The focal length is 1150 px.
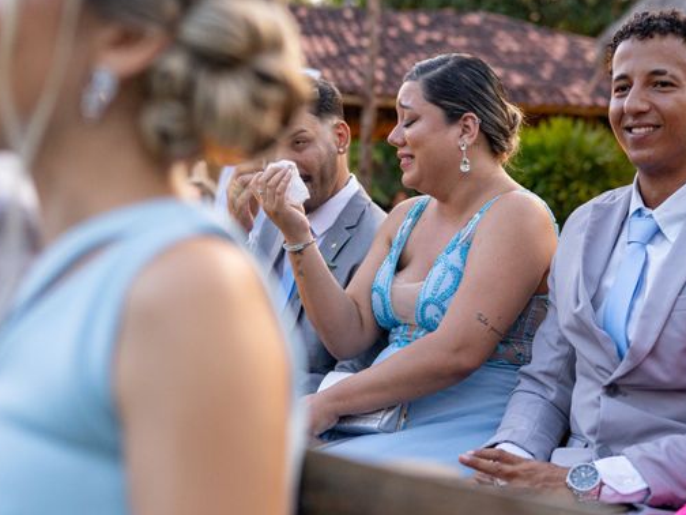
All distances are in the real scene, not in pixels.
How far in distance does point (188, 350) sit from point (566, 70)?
21.1 meters

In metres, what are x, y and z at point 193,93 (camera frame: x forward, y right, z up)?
(1.18, -0.15, 0.17)

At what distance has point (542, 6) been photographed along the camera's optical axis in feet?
99.5

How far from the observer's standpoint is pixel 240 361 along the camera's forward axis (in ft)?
3.40

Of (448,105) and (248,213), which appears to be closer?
(448,105)

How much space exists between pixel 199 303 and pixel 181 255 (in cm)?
6

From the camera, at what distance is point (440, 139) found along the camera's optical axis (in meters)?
4.03

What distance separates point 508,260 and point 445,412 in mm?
548

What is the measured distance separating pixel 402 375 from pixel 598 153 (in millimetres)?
4924

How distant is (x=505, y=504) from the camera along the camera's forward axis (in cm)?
125

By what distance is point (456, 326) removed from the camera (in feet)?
12.0

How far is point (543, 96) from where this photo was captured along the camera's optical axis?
66.0 ft

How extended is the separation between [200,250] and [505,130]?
3080 millimetres

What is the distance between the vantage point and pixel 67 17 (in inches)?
46.4

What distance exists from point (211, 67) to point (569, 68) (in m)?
21.0

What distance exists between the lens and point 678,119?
345 cm

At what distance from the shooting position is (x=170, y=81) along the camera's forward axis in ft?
3.86

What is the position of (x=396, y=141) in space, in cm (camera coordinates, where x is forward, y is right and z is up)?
(416, 19, 42)

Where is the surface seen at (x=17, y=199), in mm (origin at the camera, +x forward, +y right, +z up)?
(1402, -395, 70)

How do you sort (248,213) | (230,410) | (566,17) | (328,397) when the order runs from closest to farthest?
(230,410) < (328,397) < (248,213) < (566,17)

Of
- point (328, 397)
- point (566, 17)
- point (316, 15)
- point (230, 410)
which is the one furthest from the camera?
point (566, 17)

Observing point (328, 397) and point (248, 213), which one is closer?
point (328, 397)

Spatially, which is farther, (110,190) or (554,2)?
(554,2)
